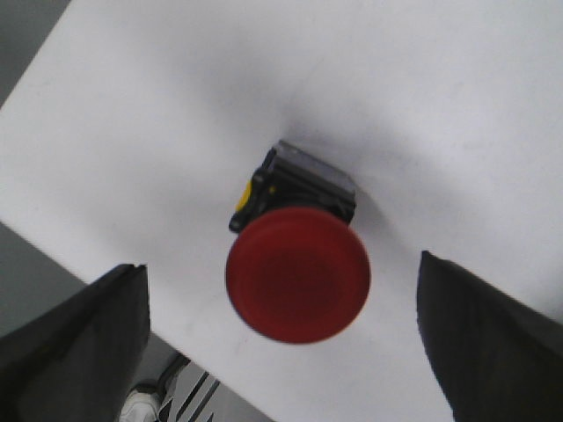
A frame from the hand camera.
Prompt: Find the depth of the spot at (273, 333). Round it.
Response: Maybe 12 cm.

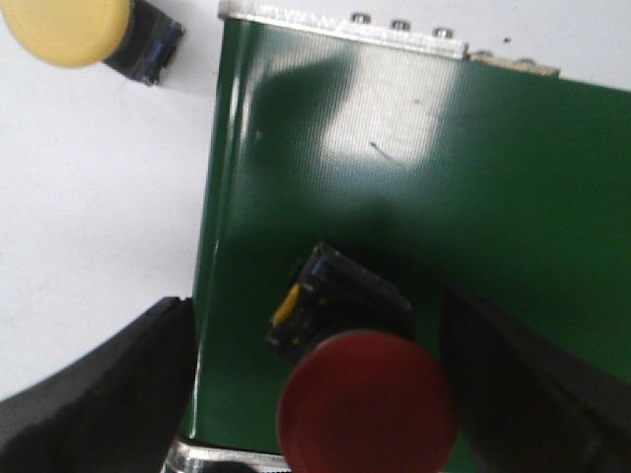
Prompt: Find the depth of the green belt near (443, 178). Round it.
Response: Maybe 17 cm.

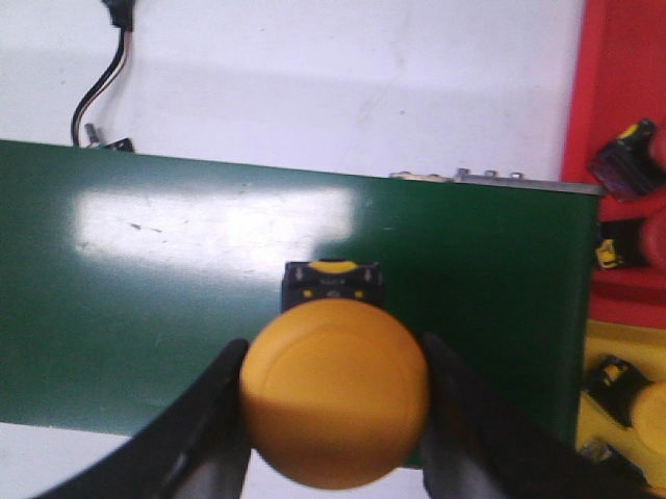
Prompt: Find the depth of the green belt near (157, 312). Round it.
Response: Maybe 27 cm.

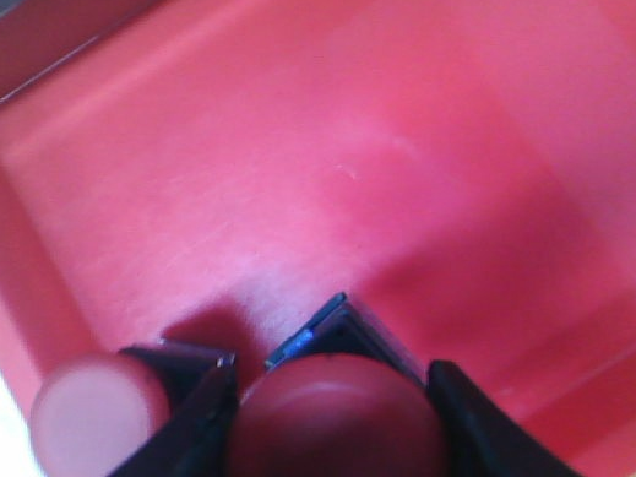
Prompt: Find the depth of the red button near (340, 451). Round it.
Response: Maybe 9 cm.

